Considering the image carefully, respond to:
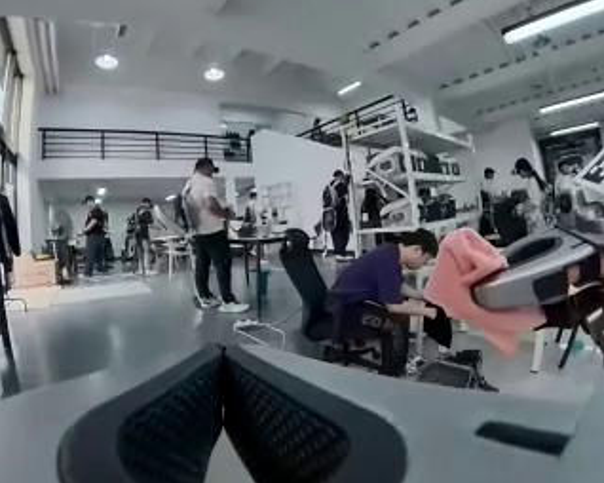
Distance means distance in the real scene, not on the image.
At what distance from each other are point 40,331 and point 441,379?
9.973 feet

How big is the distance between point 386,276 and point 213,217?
1667mm

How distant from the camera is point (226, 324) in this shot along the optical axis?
7.932ft

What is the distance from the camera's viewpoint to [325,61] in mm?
2429

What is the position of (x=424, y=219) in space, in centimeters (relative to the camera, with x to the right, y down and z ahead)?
(116.4, -19.0, 277.3)

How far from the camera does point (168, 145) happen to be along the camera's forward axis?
15.254 ft

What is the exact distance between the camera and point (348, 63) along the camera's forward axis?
103.71 inches

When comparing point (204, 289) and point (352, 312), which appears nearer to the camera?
point (352, 312)

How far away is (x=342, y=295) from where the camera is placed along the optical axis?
1.81 metres

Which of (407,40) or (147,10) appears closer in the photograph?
(147,10)

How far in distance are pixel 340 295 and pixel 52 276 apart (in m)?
4.19

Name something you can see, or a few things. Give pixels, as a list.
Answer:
- cloth [470, 278]

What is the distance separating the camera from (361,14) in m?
2.12

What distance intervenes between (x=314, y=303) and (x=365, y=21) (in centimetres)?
243.2

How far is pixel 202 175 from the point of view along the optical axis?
8.762ft

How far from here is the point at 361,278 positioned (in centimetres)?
182.9

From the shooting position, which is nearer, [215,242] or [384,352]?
[384,352]

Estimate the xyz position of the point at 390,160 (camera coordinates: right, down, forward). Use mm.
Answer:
(730, -633, 2328)
